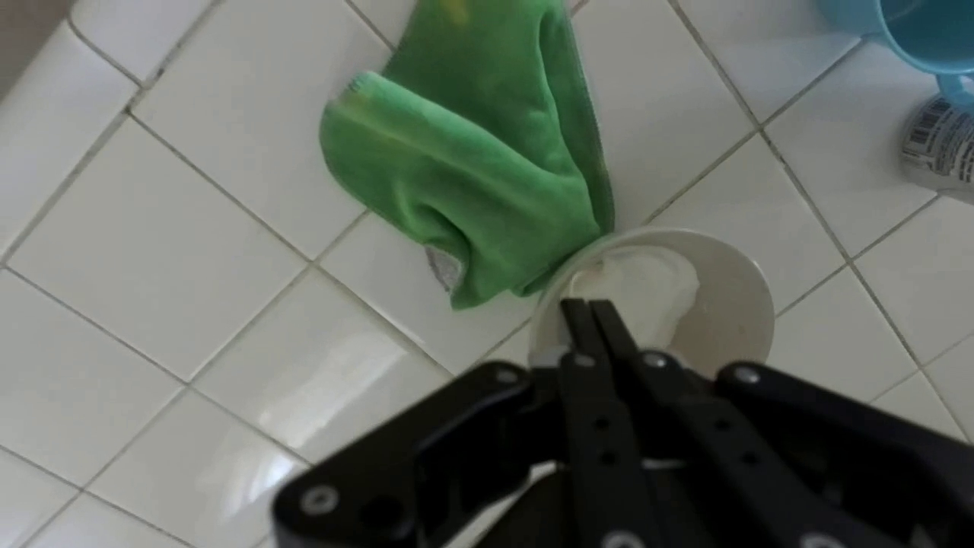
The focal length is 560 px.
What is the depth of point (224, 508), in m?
0.38
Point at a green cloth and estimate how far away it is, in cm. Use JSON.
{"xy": [461, 145], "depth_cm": 25.2}
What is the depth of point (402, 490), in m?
0.09
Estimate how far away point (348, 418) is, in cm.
35.5
